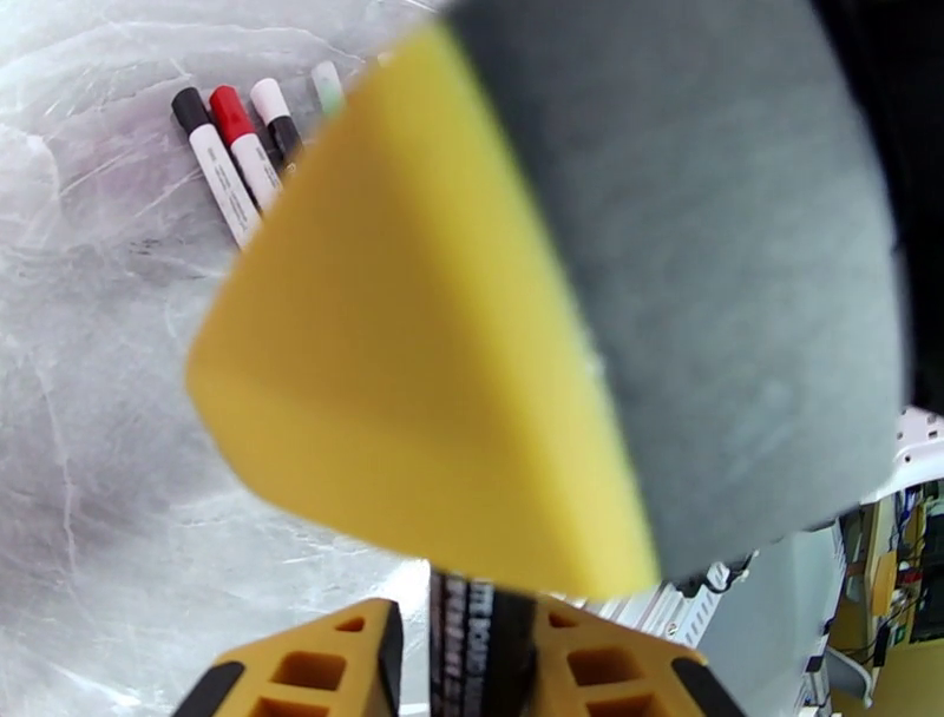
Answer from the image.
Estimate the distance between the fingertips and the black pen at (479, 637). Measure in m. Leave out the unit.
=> 0.035
